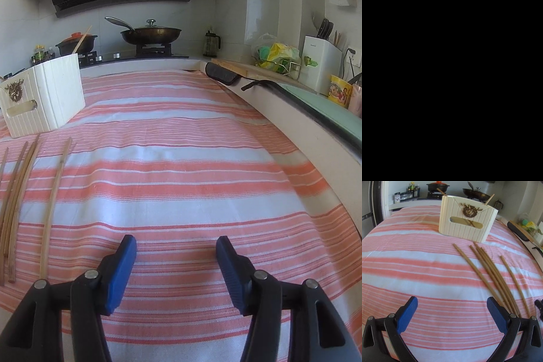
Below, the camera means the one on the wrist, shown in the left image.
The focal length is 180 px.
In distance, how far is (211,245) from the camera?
121 millimetres

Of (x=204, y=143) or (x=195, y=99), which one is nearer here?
(x=204, y=143)

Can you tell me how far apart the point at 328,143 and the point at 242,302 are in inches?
7.66

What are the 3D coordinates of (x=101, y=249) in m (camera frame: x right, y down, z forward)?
(-0.055, 0.047, 0.111)

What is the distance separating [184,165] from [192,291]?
0.402 feet

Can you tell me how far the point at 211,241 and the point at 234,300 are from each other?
54mm

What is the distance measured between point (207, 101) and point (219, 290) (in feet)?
1.12

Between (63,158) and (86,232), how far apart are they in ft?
0.40

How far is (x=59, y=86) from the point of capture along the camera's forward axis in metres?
0.23

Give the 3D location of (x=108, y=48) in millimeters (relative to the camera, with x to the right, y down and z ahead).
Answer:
(-489, -926, 943)

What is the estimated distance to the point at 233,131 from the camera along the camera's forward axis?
9.67 inches

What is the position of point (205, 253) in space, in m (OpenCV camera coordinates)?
(0.017, 0.049, 0.117)

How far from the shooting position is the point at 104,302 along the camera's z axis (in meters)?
0.06

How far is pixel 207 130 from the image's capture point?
0.24 meters

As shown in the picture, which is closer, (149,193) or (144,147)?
(149,193)

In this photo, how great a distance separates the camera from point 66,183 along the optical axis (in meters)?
0.16

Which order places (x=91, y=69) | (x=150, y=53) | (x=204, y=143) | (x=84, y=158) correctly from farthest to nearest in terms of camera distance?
(x=150, y=53) → (x=91, y=69) → (x=204, y=143) → (x=84, y=158)

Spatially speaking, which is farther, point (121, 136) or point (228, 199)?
point (121, 136)

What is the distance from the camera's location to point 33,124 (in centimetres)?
23.6

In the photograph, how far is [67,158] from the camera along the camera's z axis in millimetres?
193

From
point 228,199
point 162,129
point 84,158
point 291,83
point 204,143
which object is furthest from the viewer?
point 291,83

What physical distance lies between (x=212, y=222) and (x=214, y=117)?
202mm

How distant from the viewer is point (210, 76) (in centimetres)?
52.5
